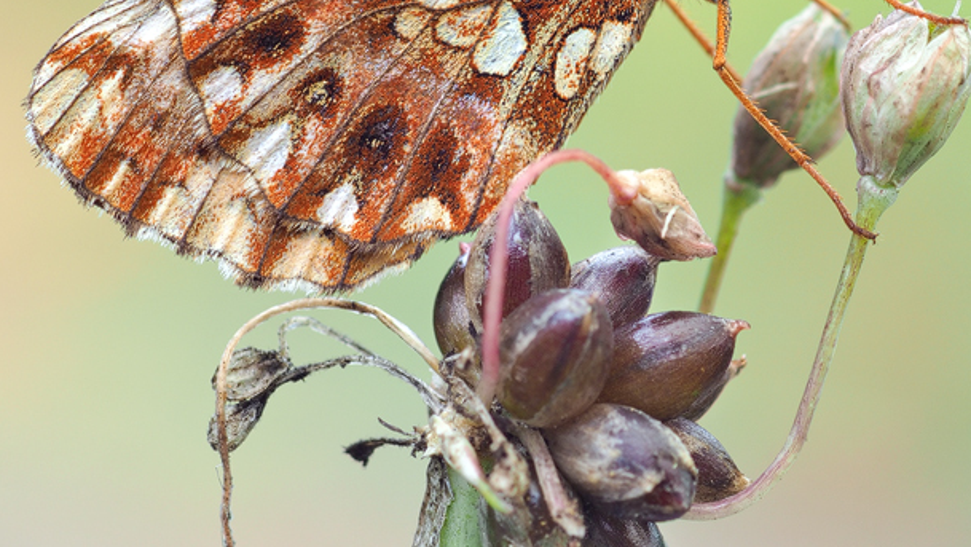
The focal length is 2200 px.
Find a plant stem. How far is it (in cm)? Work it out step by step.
Location: (820, 361)
Edges: (731, 514), (893, 188)
Size in the image = √((893 − 731)² + (514 − 188)²) = 364 px
Real size ≈ 1.1 cm
Distance from the camera = focal length × real size / size in the image = 2200 × 1.1 / 364 = 6.6 cm
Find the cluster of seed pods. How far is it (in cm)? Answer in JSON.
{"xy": [587, 440], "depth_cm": 6.4}
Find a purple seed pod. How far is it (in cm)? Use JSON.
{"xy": [670, 362], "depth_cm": 6.5}
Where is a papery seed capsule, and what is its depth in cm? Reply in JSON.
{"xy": [790, 99], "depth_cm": 7.9}
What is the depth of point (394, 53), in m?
0.084
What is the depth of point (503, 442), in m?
0.063
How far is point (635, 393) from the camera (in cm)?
6.6
